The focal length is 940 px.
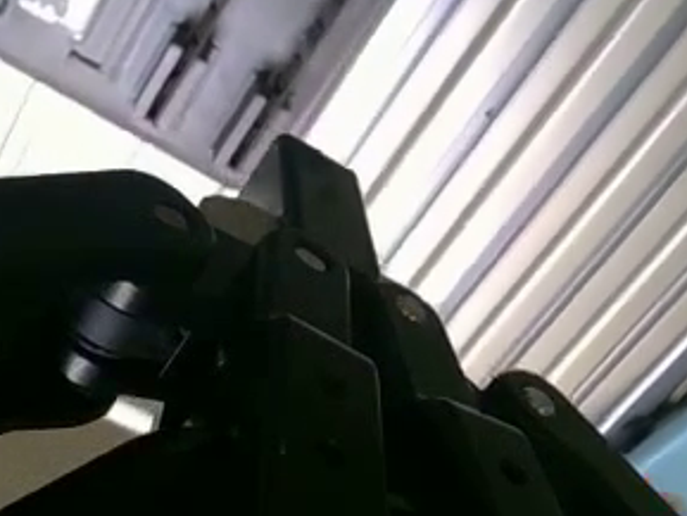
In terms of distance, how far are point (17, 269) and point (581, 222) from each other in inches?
13.50

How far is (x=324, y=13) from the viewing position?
0.35 m

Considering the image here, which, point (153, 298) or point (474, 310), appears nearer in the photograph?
point (153, 298)

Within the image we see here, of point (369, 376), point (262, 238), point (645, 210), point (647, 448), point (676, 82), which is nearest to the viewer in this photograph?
point (369, 376)

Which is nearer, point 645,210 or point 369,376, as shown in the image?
point 369,376

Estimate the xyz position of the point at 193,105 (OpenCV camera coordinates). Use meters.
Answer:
(-0.058, -0.059, 0.360)

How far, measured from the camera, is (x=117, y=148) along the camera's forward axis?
1.242ft

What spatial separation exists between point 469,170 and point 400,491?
0.30 meters

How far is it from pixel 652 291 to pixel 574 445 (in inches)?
12.99

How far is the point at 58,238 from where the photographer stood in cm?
9.6

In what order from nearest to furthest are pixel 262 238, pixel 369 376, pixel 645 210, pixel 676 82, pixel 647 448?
pixel 369 376
pixel 262 238
pixel 676 82
pixel 645 210
pixel 647 448

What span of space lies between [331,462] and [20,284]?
36 millimetres

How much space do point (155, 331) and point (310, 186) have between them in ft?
0.16

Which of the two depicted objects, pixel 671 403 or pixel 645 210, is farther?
pixel 671 403

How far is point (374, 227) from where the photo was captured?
402mm

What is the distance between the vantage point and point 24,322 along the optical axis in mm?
96

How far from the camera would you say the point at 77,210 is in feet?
0.34

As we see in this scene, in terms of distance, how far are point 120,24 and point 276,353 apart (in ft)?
0.90

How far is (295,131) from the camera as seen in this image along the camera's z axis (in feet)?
1.24

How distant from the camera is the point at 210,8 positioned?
13.47 inches

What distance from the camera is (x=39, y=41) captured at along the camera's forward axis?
34.3 centimetres

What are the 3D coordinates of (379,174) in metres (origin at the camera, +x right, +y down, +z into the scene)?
(0.014, -0.035, 0.391)

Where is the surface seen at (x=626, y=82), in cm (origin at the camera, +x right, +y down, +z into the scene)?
(11.1, -7.0, 37.7)
